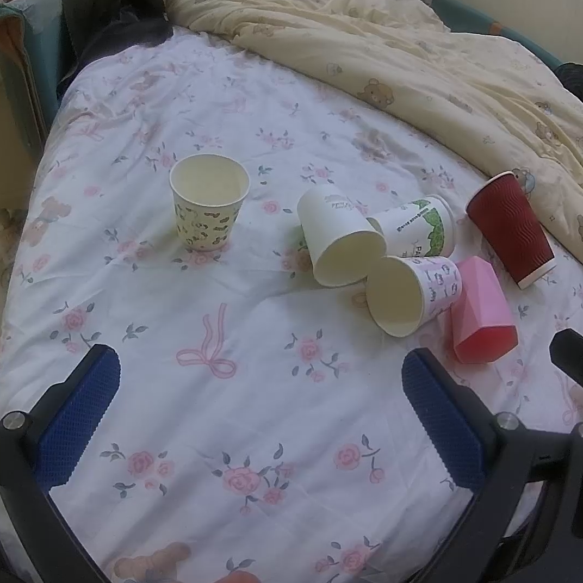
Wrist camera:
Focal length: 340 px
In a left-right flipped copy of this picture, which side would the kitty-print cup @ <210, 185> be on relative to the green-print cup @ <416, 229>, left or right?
Right.
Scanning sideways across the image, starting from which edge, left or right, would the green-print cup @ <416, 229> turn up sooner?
Right.
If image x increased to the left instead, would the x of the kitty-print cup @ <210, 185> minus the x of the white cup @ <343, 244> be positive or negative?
Positive.
